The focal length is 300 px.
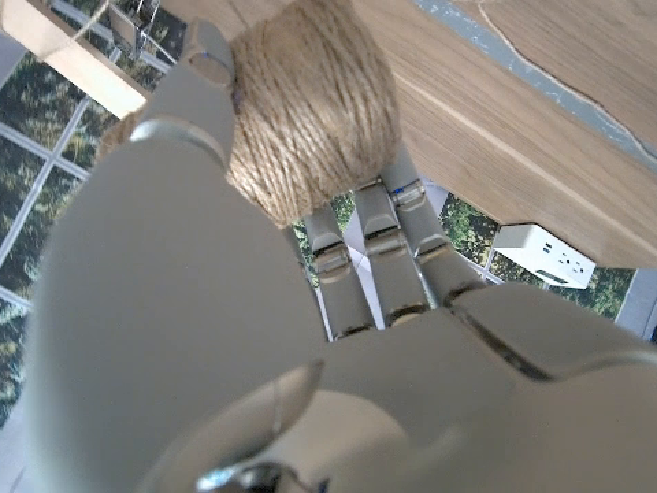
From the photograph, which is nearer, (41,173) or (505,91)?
(505,91)

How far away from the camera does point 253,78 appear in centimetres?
9.9

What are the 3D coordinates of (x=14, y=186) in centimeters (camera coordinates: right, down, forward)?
(-48.7, -8.5, 43.1)

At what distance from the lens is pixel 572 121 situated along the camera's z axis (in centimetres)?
34.2

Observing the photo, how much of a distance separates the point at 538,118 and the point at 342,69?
1.156 feet

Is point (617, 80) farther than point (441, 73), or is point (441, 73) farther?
point (441, 73)

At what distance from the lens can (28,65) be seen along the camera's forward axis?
1.437 feet

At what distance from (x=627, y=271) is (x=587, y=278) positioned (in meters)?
0.14

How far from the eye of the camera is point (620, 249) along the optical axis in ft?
1.64

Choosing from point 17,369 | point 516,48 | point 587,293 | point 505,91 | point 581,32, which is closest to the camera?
point 581,32

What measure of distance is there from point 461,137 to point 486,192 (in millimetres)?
141

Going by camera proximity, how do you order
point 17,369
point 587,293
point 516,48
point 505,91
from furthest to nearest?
point 587,293 → point 17,369 → point 505,91 → point 516,48

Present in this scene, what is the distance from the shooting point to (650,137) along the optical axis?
0.32 meters

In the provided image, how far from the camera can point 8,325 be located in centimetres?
42.2

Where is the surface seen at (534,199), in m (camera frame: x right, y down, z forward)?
(0.313, -0.066, 0.502)

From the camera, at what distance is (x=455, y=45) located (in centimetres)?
33.1

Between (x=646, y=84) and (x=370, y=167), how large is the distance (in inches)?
12.11

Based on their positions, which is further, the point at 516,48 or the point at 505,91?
the point at 505,91

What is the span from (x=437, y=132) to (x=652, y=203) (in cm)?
25.3

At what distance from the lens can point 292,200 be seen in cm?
11.3

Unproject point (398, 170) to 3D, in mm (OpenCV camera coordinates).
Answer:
(29, -29, 132)

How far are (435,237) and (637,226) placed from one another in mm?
478

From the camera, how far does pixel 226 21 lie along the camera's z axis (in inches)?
19.28
